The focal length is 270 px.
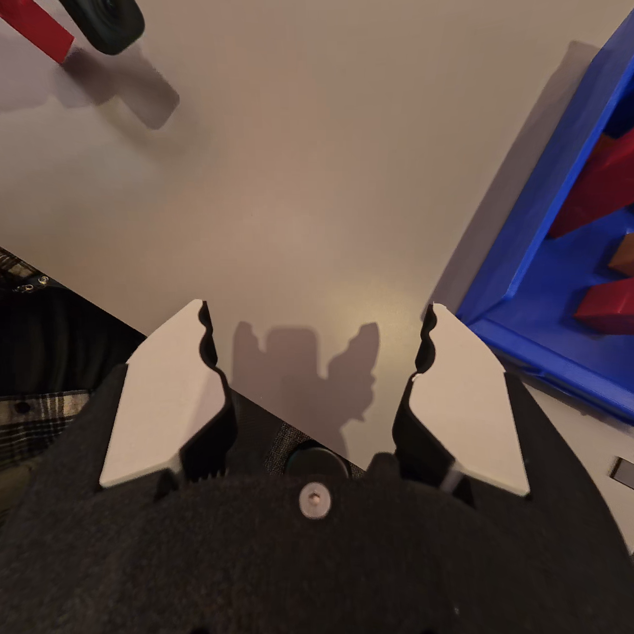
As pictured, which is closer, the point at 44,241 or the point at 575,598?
the point at 575,598

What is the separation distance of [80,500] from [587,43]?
45.1cm

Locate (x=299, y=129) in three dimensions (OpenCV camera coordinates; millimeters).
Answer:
(-17, -188, 266)

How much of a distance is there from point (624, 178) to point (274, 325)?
10.33 inches

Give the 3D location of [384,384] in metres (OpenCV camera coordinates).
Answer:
(0.062, 0.062, 0.242)

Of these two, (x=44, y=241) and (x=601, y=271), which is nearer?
(x=601, y=271)

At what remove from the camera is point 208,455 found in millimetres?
67

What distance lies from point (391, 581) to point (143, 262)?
316 mm

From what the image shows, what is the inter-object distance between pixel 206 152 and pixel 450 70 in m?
0.252

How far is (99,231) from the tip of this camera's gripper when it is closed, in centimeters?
28.0

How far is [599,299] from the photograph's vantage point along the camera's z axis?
211 mm

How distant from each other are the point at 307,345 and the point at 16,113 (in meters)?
0.422

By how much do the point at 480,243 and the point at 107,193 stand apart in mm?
380

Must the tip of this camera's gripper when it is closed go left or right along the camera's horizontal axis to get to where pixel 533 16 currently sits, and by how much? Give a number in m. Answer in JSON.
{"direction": "right", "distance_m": 0.203}

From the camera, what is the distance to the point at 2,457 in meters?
0.339

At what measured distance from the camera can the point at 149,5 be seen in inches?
11.52

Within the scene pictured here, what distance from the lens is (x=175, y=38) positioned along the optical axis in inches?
11.30

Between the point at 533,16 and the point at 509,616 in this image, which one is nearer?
the point at 509,616

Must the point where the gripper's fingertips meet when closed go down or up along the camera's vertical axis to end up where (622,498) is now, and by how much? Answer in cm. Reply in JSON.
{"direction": "down", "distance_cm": 15.6}

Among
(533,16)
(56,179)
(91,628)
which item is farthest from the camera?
(56,179)

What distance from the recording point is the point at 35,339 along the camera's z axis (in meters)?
0.367

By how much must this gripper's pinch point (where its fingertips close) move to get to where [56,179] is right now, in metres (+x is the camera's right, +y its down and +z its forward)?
(-0.284, -0.141, 0.146)

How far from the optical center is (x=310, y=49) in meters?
0.271

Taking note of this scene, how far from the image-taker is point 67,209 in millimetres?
286

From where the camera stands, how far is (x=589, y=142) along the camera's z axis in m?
0.141

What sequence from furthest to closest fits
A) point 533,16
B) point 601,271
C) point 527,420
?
point 533,16 > point 601,271 > point 527,420

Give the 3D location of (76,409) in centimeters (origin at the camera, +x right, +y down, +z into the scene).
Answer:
(-35.6, 13.6, 39.3)
